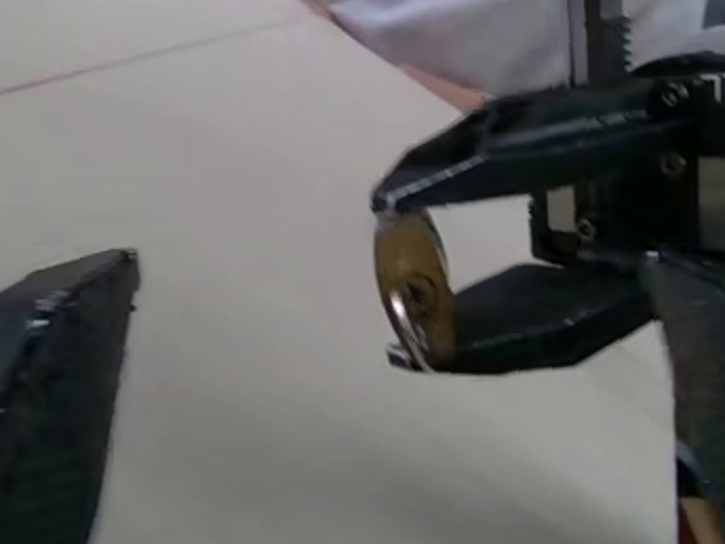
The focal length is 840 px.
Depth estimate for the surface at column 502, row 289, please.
181 millimeters

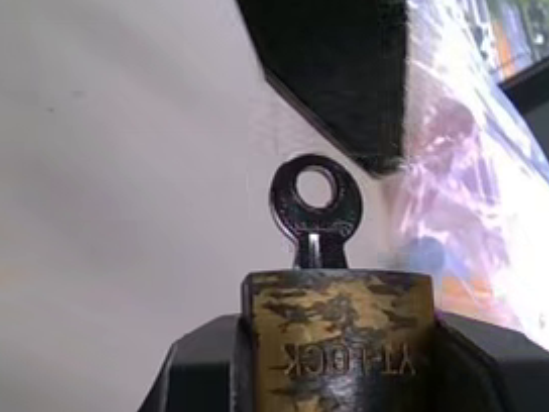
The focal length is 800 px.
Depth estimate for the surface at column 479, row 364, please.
84 millimeters

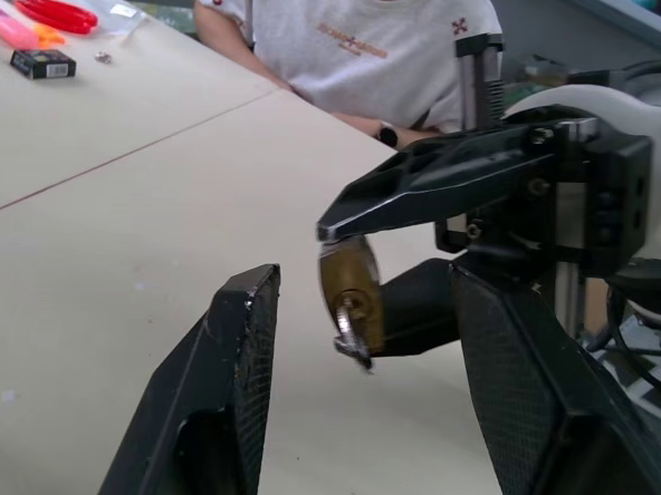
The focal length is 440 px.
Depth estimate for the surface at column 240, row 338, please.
71 millimeters

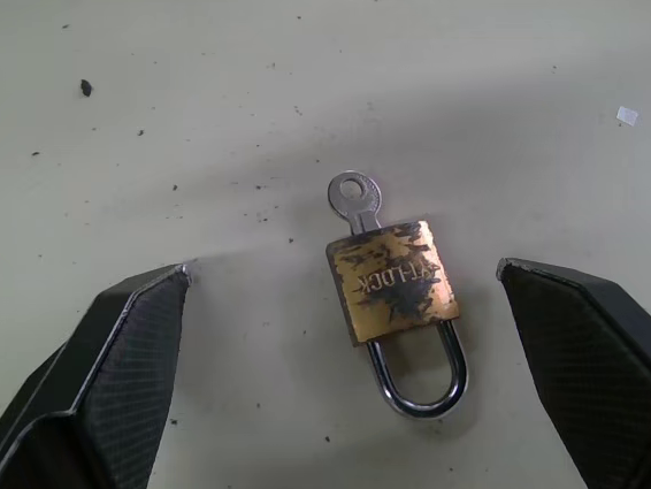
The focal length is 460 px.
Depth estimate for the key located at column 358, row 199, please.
114 millimeters

